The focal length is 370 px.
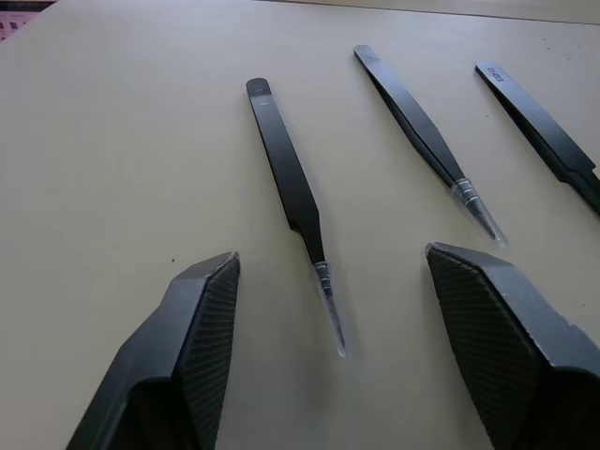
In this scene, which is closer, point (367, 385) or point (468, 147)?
point (367, 385)

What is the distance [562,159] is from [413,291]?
0.075 m

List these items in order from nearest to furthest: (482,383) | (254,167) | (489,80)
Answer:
(482,383)
(254,167)
(489,80)

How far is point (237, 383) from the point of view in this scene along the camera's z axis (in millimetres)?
85

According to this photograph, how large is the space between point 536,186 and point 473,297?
2.92 inches

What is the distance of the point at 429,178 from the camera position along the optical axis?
0.128m

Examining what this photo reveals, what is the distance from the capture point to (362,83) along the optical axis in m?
0.161

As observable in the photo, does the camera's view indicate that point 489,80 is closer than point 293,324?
No

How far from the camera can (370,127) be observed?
142mm

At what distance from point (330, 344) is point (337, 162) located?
6.5 centimetres

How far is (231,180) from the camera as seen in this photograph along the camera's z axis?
0.123 m

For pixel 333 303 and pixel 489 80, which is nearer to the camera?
pixel 333 303

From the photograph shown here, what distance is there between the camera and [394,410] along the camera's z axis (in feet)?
0.270

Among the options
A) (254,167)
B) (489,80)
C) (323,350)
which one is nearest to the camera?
(323,350)

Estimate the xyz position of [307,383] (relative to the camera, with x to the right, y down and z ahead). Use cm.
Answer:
(0.2, 3.8, 8.7)

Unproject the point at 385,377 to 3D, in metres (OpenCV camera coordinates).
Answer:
(0.020, 0.036, 0.087)

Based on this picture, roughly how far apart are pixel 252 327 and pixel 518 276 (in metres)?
0.061

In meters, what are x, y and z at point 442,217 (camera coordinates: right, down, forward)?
(0.045, -0.002, 0.118)

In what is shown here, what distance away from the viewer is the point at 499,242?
0.109 meters

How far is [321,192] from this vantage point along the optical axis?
12.5 centimetres

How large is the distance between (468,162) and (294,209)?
6.8 centimetres

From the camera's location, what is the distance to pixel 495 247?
4.27 inches
